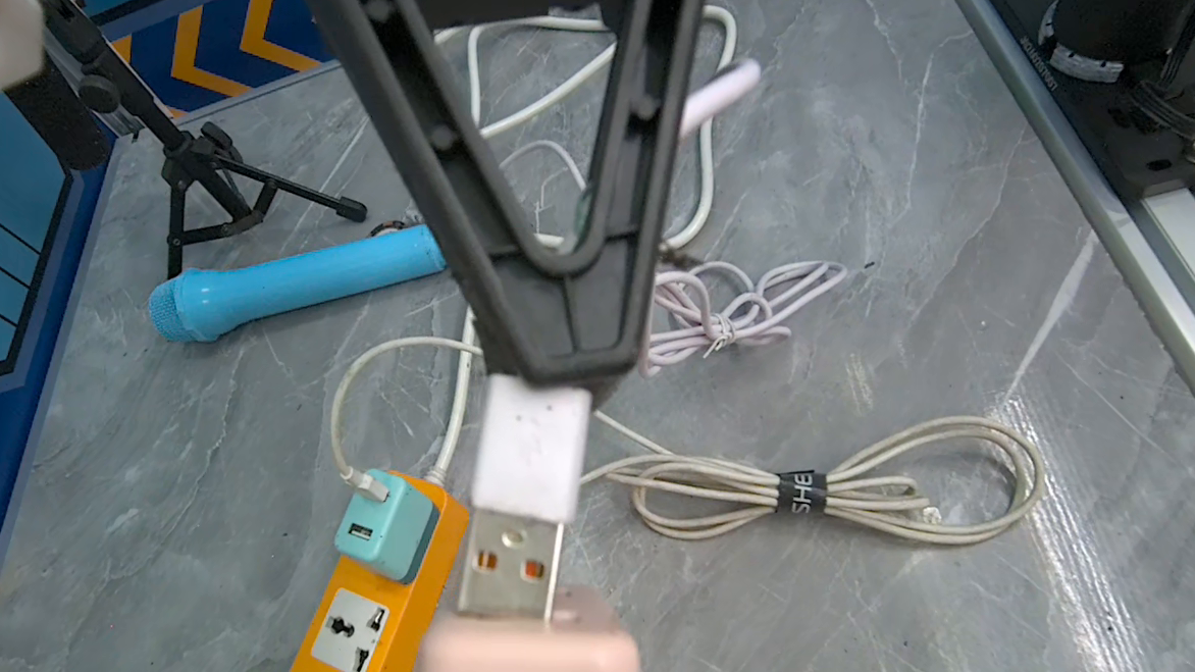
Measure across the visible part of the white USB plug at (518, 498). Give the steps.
True size ≈ 1.3 cm
Edges: (471, 492), (575, 507)
Apparent size = √((575 - 471)² + (507 - 492)²) = 105 px
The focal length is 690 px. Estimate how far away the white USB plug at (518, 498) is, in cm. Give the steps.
Distance from the camera = focal length × true size / apparent size = 690 × 1.3 / 105 = 8.5 cm
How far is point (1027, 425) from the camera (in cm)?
32.5
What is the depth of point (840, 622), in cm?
31.3
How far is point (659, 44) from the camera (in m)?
0.085
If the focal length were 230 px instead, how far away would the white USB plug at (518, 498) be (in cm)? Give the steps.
Distance from the camera = focal length × true size / apparent size = 230 × 1.3 / 105 = 2.8 cm
